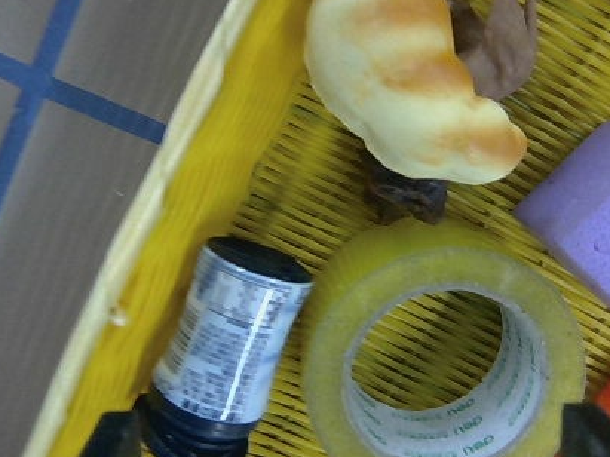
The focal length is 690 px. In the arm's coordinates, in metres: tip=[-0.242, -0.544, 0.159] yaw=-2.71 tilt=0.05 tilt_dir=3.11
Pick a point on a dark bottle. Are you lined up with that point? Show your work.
Dark bottle: at (227, 349)
Going straight down, the gripper lands at: (312, 272)
Error right in the image ≈ -0.034 m
Error up in the image ≈ -0.024 m
Image right, in the arm's axes = (cos(yaw), sin(yaw)) = (cos(-2.71), sin(-2.71)) = (-0.908, -0.418)
Image up, in the arm's axes = (-sin(yaw), cos(yaw)) = (0.418, -0.908)
Move = error right * image right + error up * image up = -0.034 * (-0.908, -0.418) + (-0.024) * (0.418, -0.908) = (0.021, 0.036) m
New position = tip + move = (-0.242, -0.544) + (0.021, 0.036) = (-0.221, -0.508) m
Length of the move = sqrt(0.021^2 + 0.036^2) = 0.042 m
Lined up (within 0.02 m)? 0.042 >= 0.02, so no
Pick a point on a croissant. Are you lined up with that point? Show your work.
Croissant: at (404, 39)
Going straight down, the gripper lands at: (312, 272)
Error right in the image ≈ 0.030 m
Error up in the image ≈ 0.091 m
Image right, in the arm's axes = (cos(yaw), sin(yaw)) = (cos(-2.71), sin(-2.71)) = (-0.908, -0.418)
Image up, in the arm's axes = (-sin(yaw), cos(yaw)) = (0.418, -0.908)
Move = error right * image right + error up * image up = 0.030 * (-0.908, -0.418) + 0.091 * (0.418, -0.908) = (0.011, -0.095) m
New position = tip + move = (-0.242, -0.544) + (0.011, -0.095) = (-0.231, -0.639) m
Length of the move = sqrt(0.011^2 + (-0.095)^2) = 0.096 m
Lined up (within 0.02 m)? 0.096 >= 0.02, so no
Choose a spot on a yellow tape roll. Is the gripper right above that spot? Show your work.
Yellow tape roll: at (337, 327)
Going straight down, the gripper lands at: (312, 272)
Error right in the image ≈ 0.009 m
Error up in the image ≈ -0.017 m
Image right, in the arm's axes = (cos(yaw), sin(yaw)) = (cos(-2.71), sin(-2.71)) = (-0.908, -0.418)
Image up, in the arm's axes = (-sin(yaw), cos(yaw)) = (0.418, -0.908)
Move = error right * image right + error up * image up = 0.009 * (-0.908, -0.418) + (-0.017) * (0.418, -0.908) = (-0.015, 0.012) m
New position = tip + move = (-0.242, -0.544) + (-0.015, 0.012) = (-0.257, -0.532) m
Length of the move = sqrt((-0.015)^2 + 0.012^2) = 0.019 m
Lined up (within 0.02 m)? 0.019 < 0.02, so yes
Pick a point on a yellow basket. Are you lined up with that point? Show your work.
Yellow basket: at (217, 98)
Going straight down, the gripper lands at: (312, 272)
Error right in the image ≈ -0.034 m
Error up in the image ≈ 0.073 m
Image right, in the arm's axes = (cos(yaw), sin(yaw)) = (cos(-2.71), sin(-2.71)) = (-0.908, -0.418)
Image up, in the arm's axes = (-sin(yaw), cos(yaw)) = (0.418, -0.908)
Move = error right * image right + error up * image up = -0.034 * (-0.908, -0.418) + 0.073 * (0.418, -0.908) = (0.061, -0.052) m
New position = tip + move = (-0.242, -0.544) + (0.061, -0.052) = (-0.181, -0.596) m
Length of the move = sqrt(0.061^2 + (-0.052)^2) = 0.080 m
Lined up (within 0.02 m)? 0.080 >= 0.02, so no
